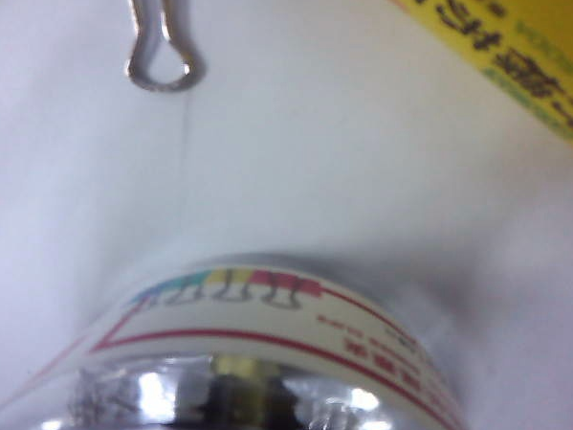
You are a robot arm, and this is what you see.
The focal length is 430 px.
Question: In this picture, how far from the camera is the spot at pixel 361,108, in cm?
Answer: 9.5 cm or so.

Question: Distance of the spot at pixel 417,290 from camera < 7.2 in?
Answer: Yes.

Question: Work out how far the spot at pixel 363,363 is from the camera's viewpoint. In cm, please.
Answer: The spot at pixel 363,363 sits about 7.6 cm away.

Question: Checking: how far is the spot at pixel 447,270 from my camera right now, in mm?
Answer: About 100 mm from the camera.

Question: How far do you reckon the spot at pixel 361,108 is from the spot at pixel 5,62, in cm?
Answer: Roughly 8.0 cm in a straight line.

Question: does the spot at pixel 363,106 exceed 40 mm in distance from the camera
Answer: Yes.

